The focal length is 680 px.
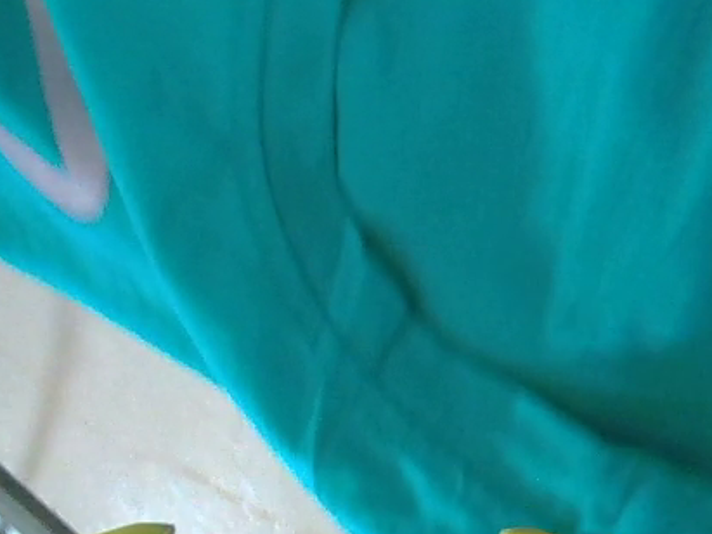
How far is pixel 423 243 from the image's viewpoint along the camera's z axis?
0.15 m

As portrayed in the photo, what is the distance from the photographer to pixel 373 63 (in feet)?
0.47

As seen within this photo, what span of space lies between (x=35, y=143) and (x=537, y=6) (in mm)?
125

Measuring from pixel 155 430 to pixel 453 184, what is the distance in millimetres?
141

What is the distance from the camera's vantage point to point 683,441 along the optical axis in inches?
5.04

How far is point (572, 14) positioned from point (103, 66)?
0.312 ft

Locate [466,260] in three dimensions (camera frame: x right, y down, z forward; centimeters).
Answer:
(2.3, -0.1, 14.4)

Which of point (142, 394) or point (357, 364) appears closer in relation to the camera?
point (357, 364)

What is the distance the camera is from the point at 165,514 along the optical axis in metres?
0.23

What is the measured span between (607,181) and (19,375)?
23.3 centimetres

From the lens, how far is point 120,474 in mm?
241

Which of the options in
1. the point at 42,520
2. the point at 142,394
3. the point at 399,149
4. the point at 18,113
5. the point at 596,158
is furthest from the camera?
the point at 42,520

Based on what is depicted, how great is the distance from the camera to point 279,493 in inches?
7.92

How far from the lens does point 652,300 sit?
12.4 centimetres

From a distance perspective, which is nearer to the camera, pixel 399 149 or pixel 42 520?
pixel 399 149

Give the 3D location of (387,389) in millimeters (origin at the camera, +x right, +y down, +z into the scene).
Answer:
(7, 27, 150)

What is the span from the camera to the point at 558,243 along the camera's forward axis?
13.3cm
